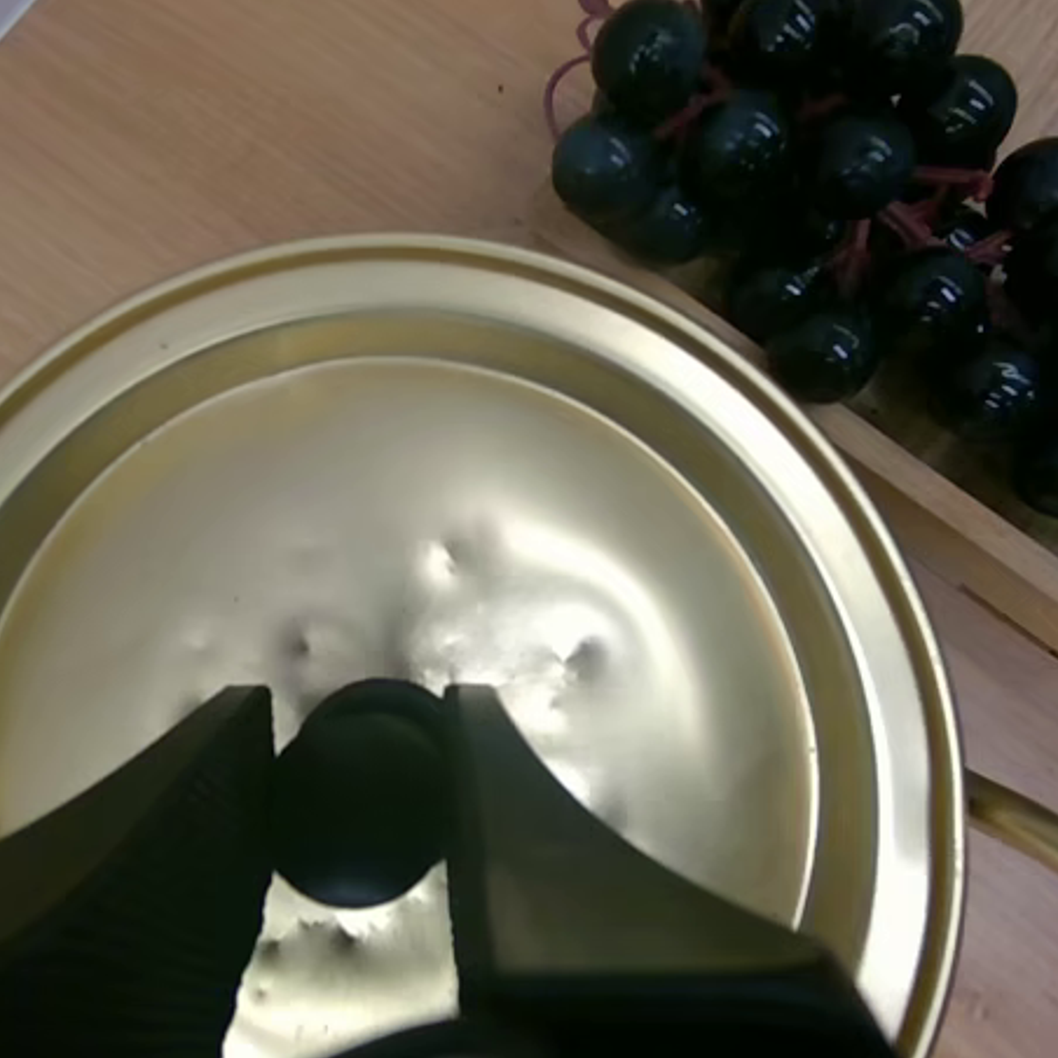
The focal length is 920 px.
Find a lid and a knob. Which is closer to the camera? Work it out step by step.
Lid: at (509, 523), depth ≈ 14.2 cm
Knob: at (361, 797), depth ≈ 11.7 cm
Comparison: 11.7 < 14.2
Answer: knob
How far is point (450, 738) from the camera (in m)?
0.109
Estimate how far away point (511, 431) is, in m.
0.143
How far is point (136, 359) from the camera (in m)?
0.146
